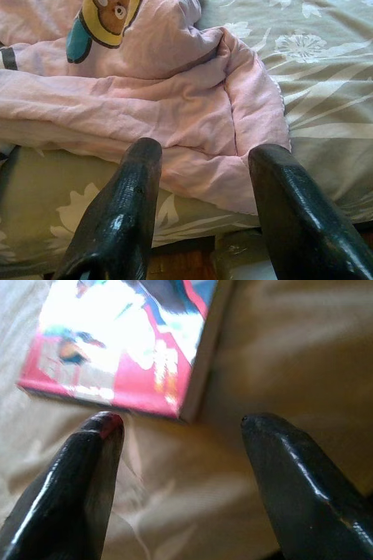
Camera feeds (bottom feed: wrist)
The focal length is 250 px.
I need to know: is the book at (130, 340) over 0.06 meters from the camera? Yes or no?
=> Yes.
